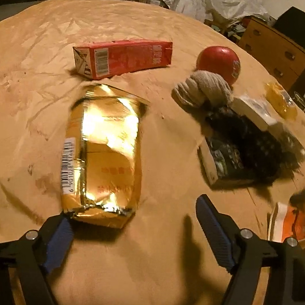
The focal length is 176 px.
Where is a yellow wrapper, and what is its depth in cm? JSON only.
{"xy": [279, 100], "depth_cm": 28.2}
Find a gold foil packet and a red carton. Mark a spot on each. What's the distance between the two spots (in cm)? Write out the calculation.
Gold foil packet: at (104, 152), depth ≈ 10.6 cm
Red carton: at (124, 57), depth ≈ 18.2 cm
Gap across the image ≈ 11.1 cm
Depth gap = 18.2 - 10.6 = 7.6 cm
Distance = sqrt(gap across the image^2 + depth gap^2) = sqrt(11.1^2 + 7.6^2) = 13.5 cm
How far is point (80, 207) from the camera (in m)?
0.09
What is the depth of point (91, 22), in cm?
36.1
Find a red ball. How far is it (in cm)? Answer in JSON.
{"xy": [218, 63], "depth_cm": 21.9}
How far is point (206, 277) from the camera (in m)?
0.10
